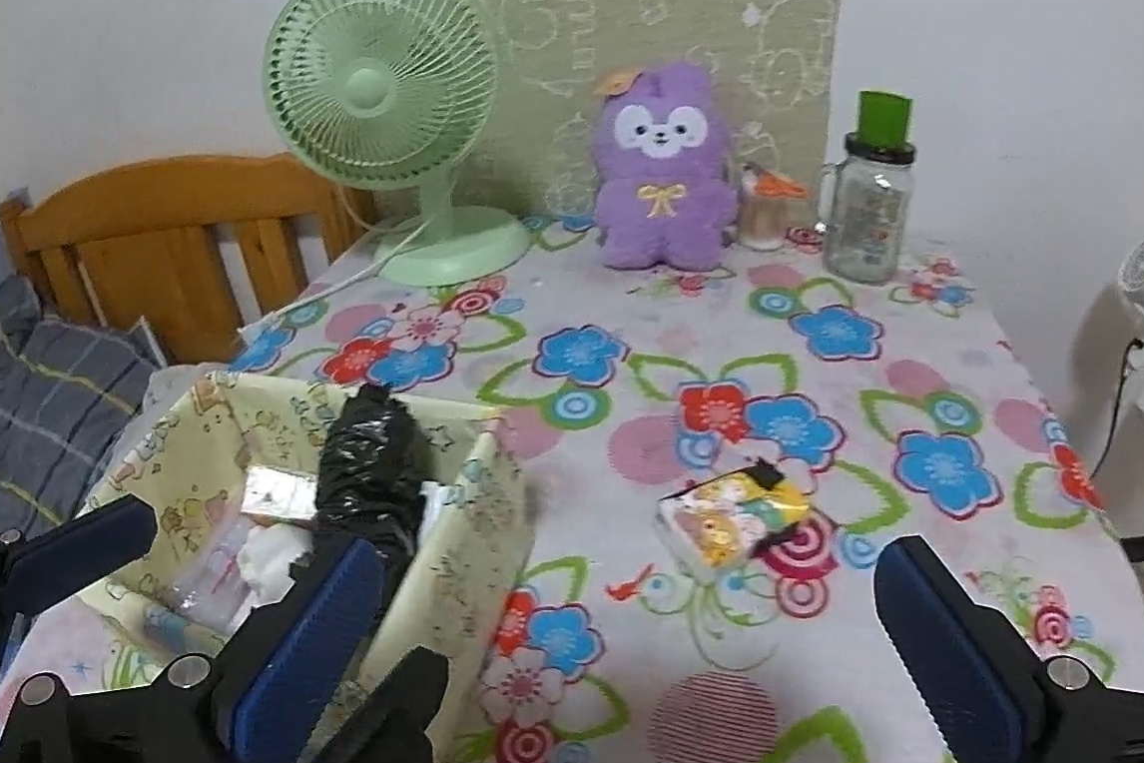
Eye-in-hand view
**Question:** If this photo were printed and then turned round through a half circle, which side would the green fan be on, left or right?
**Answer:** Right

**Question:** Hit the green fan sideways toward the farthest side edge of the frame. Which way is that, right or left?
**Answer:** Right

